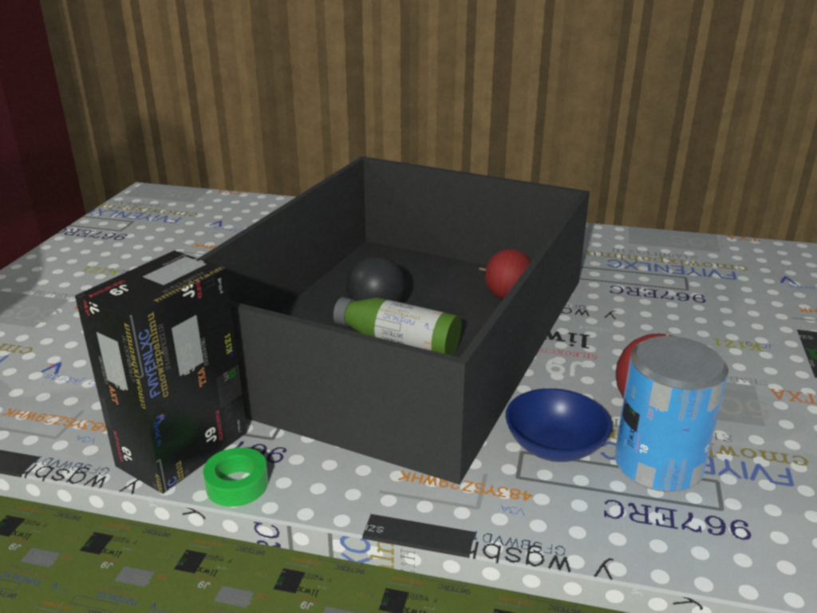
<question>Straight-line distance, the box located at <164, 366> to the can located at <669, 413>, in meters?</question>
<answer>0.390 m</answer>
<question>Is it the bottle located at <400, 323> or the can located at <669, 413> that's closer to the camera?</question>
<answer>the can</answer>
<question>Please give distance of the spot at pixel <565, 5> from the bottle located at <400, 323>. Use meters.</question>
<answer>2.412 m</answer>
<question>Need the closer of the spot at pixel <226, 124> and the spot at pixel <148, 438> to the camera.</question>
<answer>the spot at pixel <148, 438></answer>
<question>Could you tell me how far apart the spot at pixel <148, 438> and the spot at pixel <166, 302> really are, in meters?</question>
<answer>0.113 m</answer>
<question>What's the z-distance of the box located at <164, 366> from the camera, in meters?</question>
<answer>0.603 m</answer>
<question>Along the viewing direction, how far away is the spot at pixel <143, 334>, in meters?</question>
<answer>0.576 m</answer>
